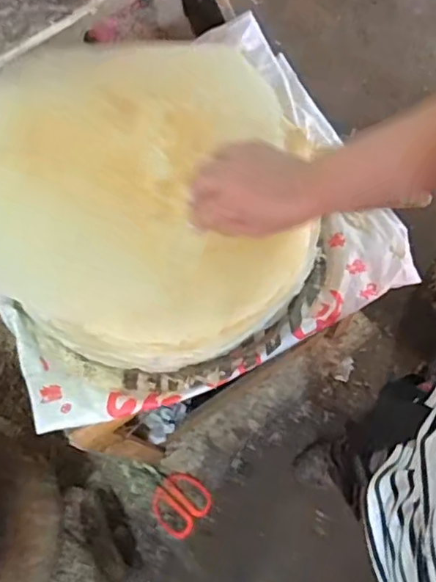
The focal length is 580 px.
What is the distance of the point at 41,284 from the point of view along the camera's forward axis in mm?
594

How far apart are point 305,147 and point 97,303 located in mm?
300

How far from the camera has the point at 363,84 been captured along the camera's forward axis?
5.201ft

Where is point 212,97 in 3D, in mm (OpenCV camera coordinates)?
(-6, -214, 633)

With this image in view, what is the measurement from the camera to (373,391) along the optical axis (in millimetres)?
1321

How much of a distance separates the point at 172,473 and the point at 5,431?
36.2 centimetres

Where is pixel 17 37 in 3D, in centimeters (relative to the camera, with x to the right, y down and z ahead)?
(-24.4, -31.0, 70.3)

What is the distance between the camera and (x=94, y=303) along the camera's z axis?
609 millimetres

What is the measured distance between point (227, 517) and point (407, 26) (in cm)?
137.9

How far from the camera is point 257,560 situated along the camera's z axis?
4.055ft

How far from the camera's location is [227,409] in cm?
114.5

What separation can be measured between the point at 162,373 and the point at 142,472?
0.509m

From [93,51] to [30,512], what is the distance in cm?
60.4

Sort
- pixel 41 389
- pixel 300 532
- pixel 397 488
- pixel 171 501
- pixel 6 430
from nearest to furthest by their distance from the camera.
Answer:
1. pixel 397 488
2. pixel 41 389
3. pixel 6 430
4. pixel 171 501
5. pixel 300 532

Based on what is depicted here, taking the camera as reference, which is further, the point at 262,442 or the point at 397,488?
the point at 262,442

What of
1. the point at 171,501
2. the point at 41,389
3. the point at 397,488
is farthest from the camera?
the point at 171,501

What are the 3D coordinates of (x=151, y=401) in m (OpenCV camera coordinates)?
(-0.076, 0.127, 0.668)

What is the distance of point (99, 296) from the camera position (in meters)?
0.608

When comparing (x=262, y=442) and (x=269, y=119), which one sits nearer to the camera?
(x=269, y=119)

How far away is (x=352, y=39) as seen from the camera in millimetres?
1609

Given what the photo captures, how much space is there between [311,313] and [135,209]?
0.814 ft

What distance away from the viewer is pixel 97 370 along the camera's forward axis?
27.08 inches
